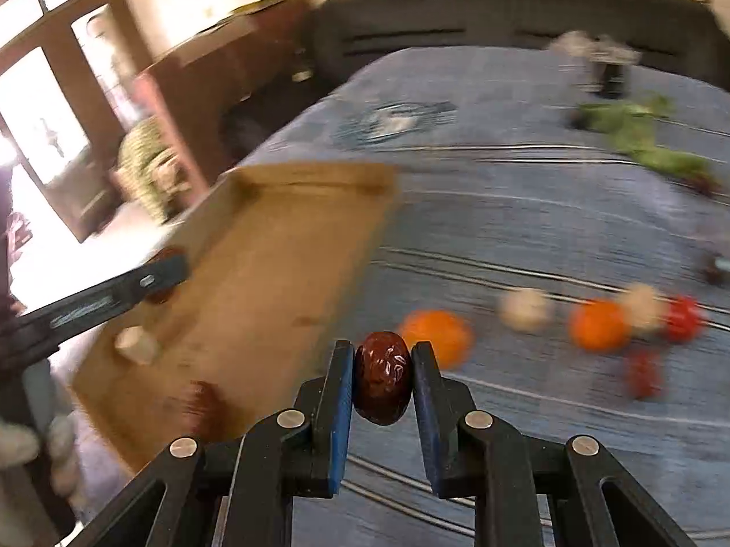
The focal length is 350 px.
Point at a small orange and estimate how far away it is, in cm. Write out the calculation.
Pixel: (448, 336)
Edge pixels: (407, 317), (468, 352)
Apparent span = sqrt((468 - 407)^2 + (352 - 317)^2) = 70 px
Physical span ≈ 4.1 cm
Depth = focal length * physical span / apparent span = 350 * 4.1 / 70 = 20.5 cm
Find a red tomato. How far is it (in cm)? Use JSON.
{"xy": [676, 325], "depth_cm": 15.6}
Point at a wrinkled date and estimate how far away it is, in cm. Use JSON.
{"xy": [382, 375], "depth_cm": 10.5}
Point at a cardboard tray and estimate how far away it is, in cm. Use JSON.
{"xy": [279, 243], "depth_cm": 31.3}
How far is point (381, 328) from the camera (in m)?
0.233
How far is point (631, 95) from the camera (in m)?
0.363
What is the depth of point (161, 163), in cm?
163.3
